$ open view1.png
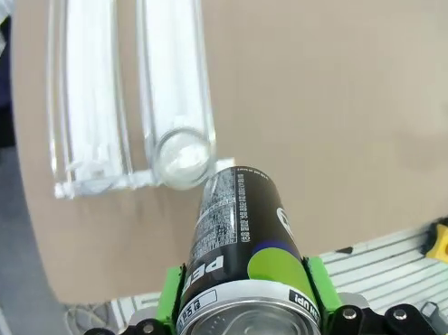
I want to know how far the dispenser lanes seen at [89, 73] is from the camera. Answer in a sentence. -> The z-distance from the camera to the dispenser lanes seen at [89, 73] is 16.2 inches.
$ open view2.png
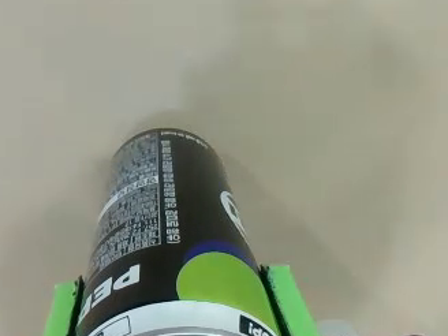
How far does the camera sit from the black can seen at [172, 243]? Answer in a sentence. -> Relative to the camera, the black can seen at [172, 243] sits at a depth of 5.1 inches.
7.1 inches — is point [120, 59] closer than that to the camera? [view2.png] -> Nope
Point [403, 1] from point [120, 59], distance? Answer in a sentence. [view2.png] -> Point [120, 59] lies at a distance from point [403, 1] of about 5.9 inches.
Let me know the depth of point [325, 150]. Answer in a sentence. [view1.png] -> The distance from the camera to point [325, 150] comes out to 18.2 inches.
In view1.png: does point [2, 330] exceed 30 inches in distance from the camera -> Yep
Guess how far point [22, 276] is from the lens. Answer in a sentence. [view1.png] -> The scene depth at point [22, 276] is 50.0 inches.
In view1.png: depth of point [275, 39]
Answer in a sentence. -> As far as I can tell, point [275, 39] is 17.6 inches from the camera.
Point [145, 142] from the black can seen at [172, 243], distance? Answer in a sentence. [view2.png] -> distance from point [145, 142] to the black can seen at [172, 243] is roughly 3.9 inches
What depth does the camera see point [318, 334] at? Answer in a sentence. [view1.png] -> Measured from the camera, point [318, 334] is 3.9 inches away.
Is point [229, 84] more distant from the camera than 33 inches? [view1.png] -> Nope
